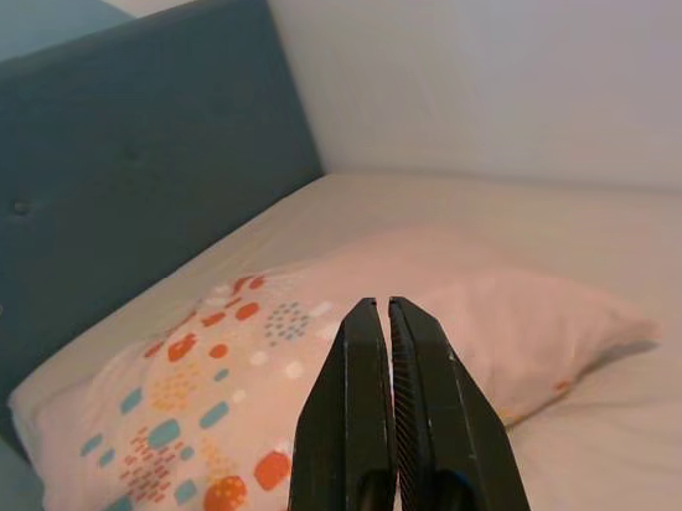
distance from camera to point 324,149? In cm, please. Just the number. 119.4
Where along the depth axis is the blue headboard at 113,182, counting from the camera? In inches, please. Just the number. 35.6
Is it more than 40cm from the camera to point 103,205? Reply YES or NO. YES
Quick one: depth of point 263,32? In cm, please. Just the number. 105.1
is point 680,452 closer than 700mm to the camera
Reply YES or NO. YES
